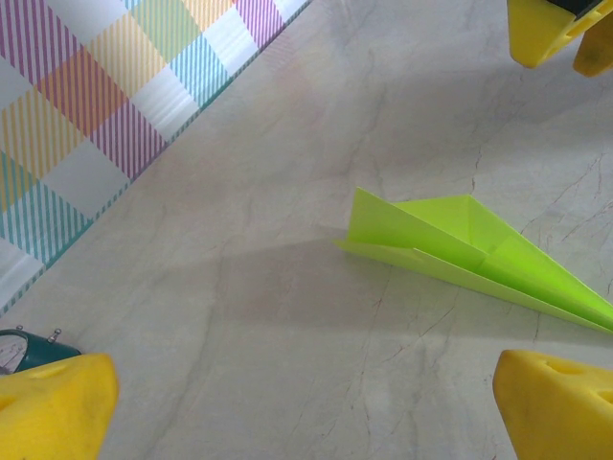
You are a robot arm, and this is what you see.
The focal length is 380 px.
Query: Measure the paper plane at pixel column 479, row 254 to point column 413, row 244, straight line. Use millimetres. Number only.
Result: 43
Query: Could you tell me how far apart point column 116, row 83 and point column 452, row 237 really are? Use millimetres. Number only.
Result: 544
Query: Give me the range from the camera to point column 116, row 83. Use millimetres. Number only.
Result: 563
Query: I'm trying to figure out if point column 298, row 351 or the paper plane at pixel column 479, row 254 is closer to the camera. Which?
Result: paper plane at pixel column 479, row 254
